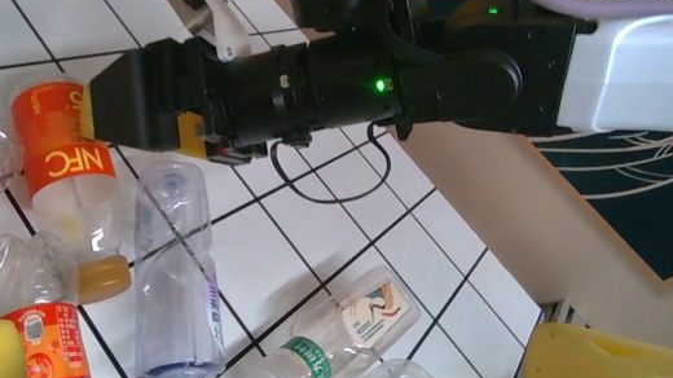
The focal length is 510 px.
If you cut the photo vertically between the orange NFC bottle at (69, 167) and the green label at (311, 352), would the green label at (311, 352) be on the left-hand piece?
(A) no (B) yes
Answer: (A) no
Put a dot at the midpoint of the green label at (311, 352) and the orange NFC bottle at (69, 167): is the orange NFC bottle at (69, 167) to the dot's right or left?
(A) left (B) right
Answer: (A) left
